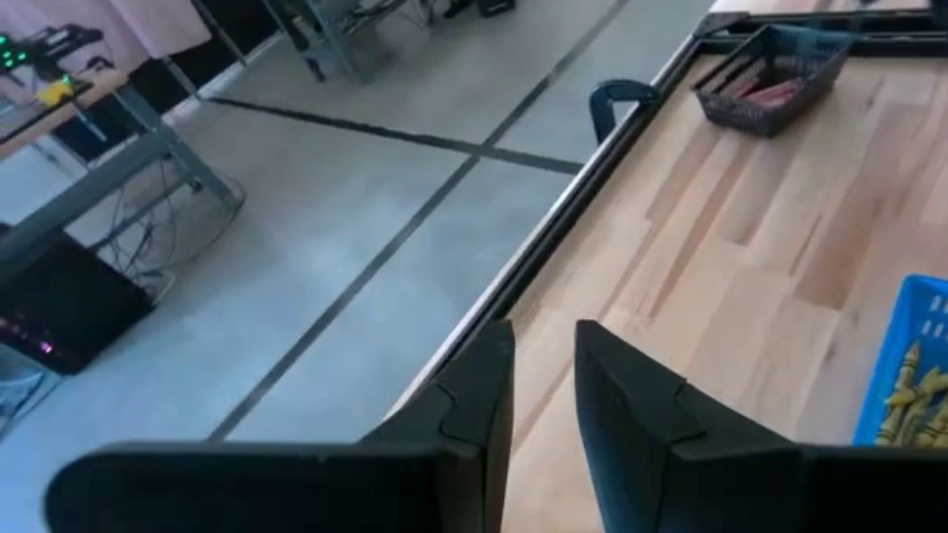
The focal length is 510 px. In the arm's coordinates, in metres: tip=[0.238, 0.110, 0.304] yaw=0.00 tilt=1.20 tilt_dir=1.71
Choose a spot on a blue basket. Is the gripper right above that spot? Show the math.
Blue basket: pixel (945, 309)
Where the gripper would land: below the picture
Offset right in the picture ≈ 0.224 m
Offset up in the picture ≈ 0.168 m
Picture right, in the arm's axes = (cos(yaw), sin(yaw)) = (cos(0.00), sin(0.00)) = (1.000, 0.000)
Picture up, in the arm's axes = (-sin(yaw), cos(yaw)) = (0.000, 1.000)
Move = offset right * picture right + offset up * picture up = 0.224 * (1.000, 0.000) + 0.168 * (0.000, 1.000) = (0.224, 0.168) m
New position = tip + move = (0.238, 0.110) + (0.224, 0.168) = (0.462, 0.278) m
Length of the move = sqrt(0.224^2 + 0.168^2) = 0.280 m
Lined up (within 0.02 m)? 0.280 >= 0.02, so no
